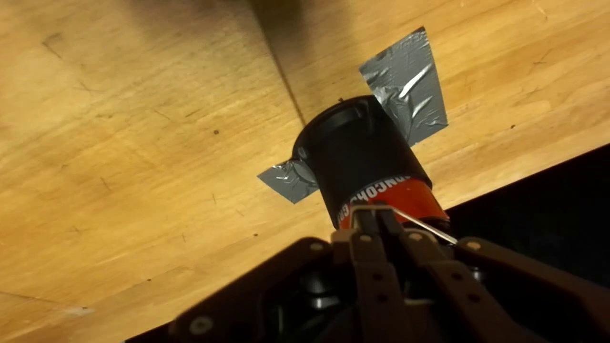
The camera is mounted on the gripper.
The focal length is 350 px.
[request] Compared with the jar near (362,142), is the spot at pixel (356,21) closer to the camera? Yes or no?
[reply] Yes
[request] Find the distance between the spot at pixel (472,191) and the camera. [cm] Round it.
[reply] 48 centimetres
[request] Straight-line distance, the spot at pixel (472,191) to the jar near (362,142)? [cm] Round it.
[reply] 30 centimetres
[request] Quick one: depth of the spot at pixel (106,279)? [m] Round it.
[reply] 0.38 metres
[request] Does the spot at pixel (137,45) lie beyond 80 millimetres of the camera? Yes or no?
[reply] Yes
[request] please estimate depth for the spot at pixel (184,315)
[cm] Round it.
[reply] 9 centimetres
